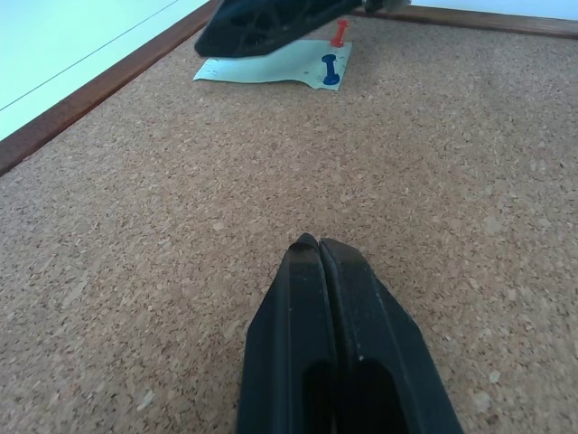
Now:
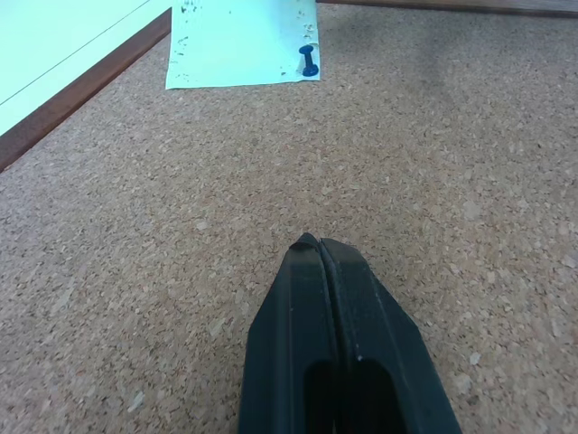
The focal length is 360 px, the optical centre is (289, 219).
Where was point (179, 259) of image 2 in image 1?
[194, 259]
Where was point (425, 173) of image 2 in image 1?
[445, 186]
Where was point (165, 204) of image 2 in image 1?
[182, 203]
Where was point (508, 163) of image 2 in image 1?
[529, 180]
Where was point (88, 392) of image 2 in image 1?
[97, 388]
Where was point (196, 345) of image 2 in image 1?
[209, 347]
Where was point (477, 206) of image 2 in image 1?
[497, 222]
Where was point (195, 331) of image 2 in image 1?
[208, 332]
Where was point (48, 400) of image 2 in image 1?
[56, 393]
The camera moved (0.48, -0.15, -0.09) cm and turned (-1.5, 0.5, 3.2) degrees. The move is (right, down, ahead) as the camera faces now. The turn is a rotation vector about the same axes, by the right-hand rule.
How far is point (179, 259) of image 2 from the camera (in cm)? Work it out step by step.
Match in image 1: (194, 259)
Lens distortion: small
Corrected for the turn = (194, 259) rotated by (1.5, -0.5, -3.2) degrees = (193, 255)
Disparity in x = 193 - 179 = 14 px
Pixels from centre = 193 - 289 = -96 px
Depth = (focal length * move right - pixels from centre * move ahead) / disparity = (360 * 0.48 - (-96) * (-0.09)) / 14 = (172.8 - 8.64) / 14 = 164.16 / 14 = 11.7 cm
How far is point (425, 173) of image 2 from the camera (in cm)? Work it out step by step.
Match in image 1: (445, 186)
Lens distortion: small
Corrected for the turn = (445, 186) rotated by (1.5, -0.5, -3.2) degrees = (439, 168)
Disparity in x = 439 - 425 = 14 px
Pixels from centre = 439 - 289 = 150 px
Depth = (focal length * move right - pixels from centre * move ahead) / disparity = (360 * 0.48 - 150 * (-0.09)) / 14 = (172.8 - (-13.5)) / 14 = 186.3 / 14 = 13.3 cm
